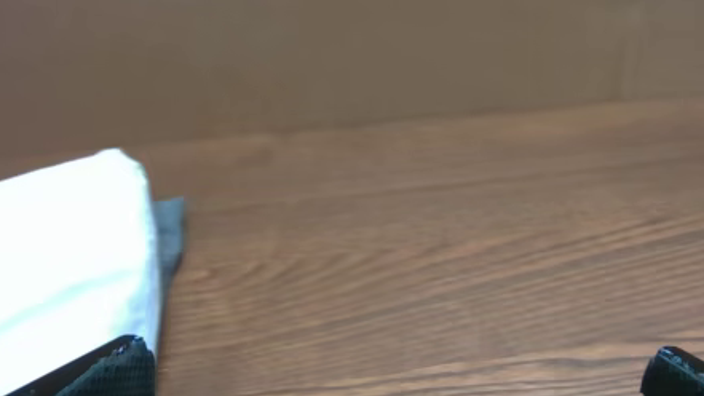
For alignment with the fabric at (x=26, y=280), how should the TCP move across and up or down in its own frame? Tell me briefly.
Move 216 millimetres left and 108 millimetres down.
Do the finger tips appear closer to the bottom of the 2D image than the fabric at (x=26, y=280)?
Yes.
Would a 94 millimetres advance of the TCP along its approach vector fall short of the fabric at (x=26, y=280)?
yes
